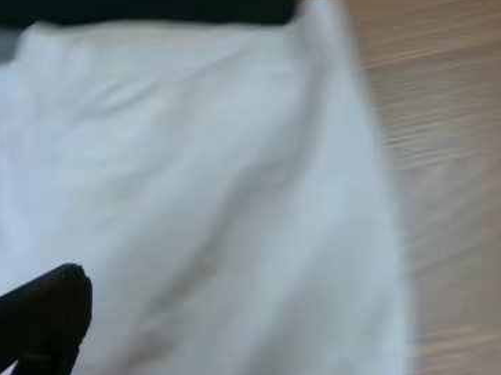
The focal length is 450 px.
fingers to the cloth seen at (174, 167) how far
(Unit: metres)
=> roughly 0.228 metres
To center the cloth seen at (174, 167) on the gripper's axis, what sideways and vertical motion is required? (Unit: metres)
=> left: 0.090 metres; down: 0.083 metres
